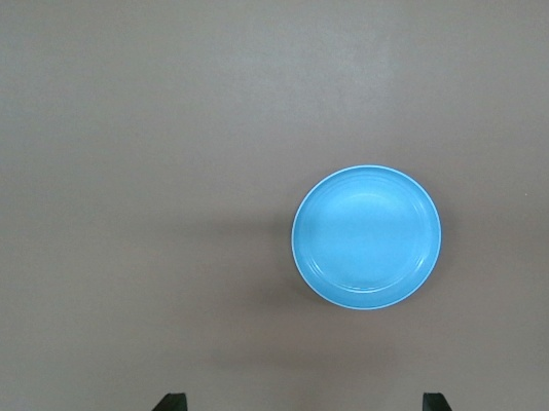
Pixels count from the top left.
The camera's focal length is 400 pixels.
Q1. Hey, how wide's the blue plate? No need to be exact.
A1. 0.20 meters

Q2. distance from camera to the blue plate? No need to be exact.
A2. 0.54 meters

